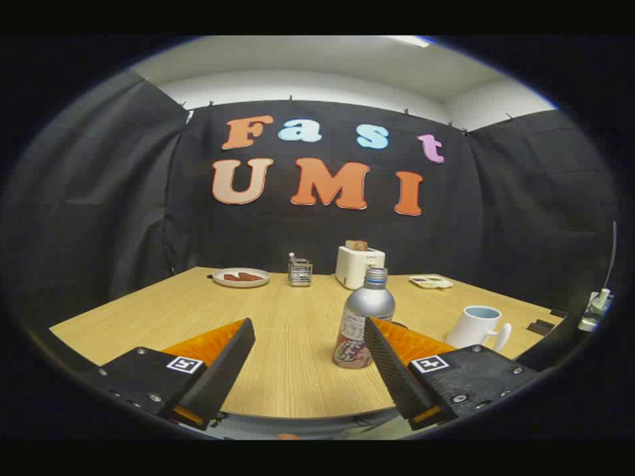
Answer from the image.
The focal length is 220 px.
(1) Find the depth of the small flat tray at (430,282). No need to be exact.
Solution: 69 cm
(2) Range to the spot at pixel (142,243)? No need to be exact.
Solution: 73 cm
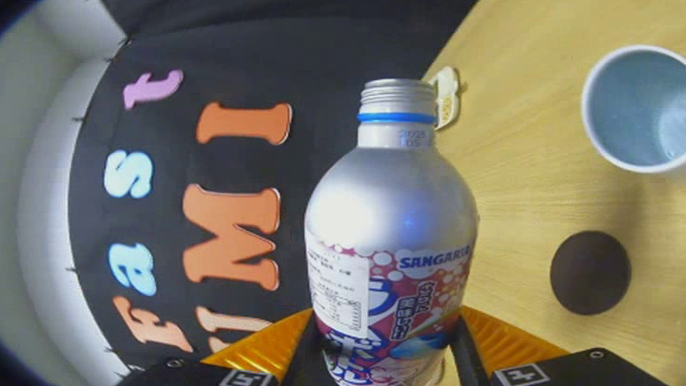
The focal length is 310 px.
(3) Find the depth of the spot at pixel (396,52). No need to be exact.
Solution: 77 cm
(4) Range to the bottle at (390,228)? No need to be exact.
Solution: 9 cm
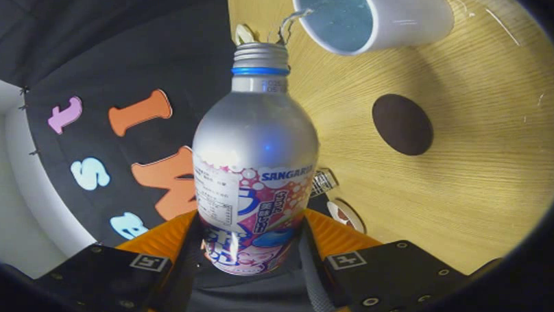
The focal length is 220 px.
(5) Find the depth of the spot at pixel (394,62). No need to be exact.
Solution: 16 cm
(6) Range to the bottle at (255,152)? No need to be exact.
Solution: 9 cm
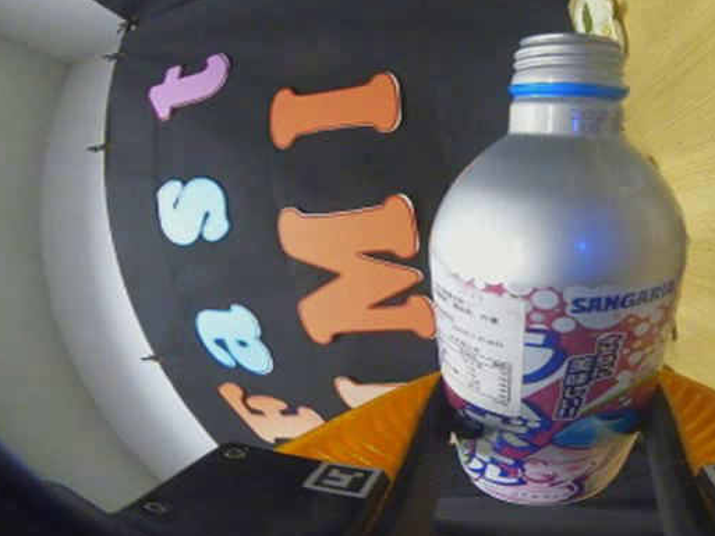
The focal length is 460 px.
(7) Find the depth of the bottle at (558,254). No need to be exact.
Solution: 8 cm
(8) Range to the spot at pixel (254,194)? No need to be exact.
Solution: 86 cm
